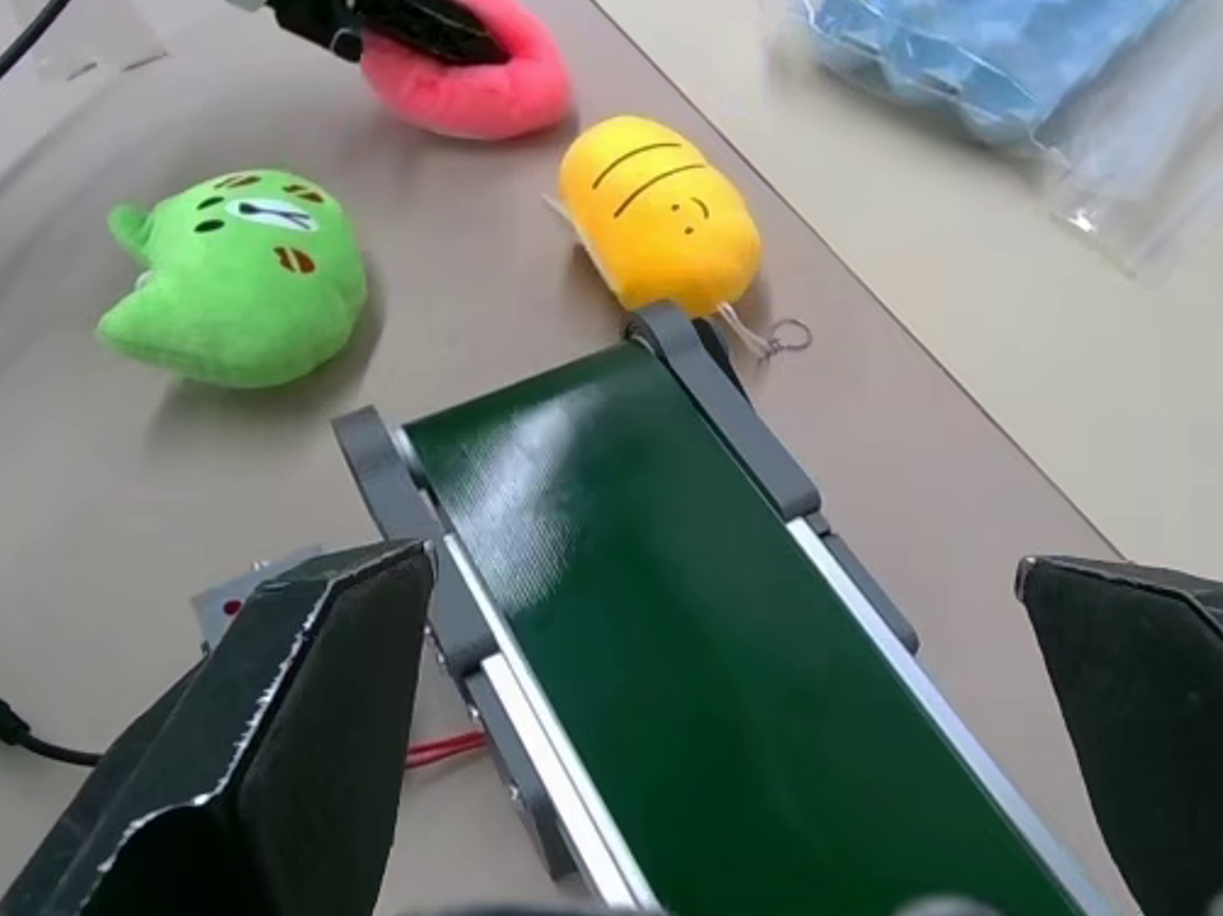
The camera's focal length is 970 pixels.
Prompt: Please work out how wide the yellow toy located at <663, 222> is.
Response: For the yellow toy located at <663, 222>, the width is 60 mm.

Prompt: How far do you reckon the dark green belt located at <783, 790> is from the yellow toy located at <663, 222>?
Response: A straight line from the dark green belt located at <783, 790> to the yellow toy located at <663, 222> would be 224 mm long.

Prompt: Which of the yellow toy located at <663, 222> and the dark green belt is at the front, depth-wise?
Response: Comparing the yellow toy located at <663, 222> with the dark green belt, the nearer to the camera is the dark green belt.

